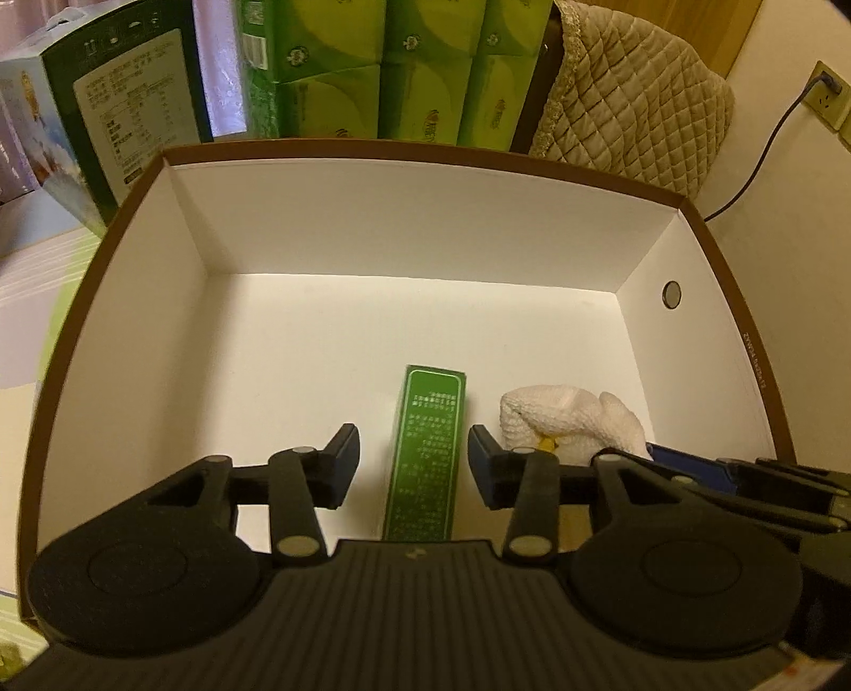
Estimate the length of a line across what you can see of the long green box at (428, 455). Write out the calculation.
Physical span ≈ 2.9 cm
Opposite edges: (394, 452), (458, 459)
Span in pixels = √((458 − 394)² + (459 − 452)²) = 64 px
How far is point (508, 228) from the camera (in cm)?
24.8
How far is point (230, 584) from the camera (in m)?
0.047
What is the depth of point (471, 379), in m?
0.261
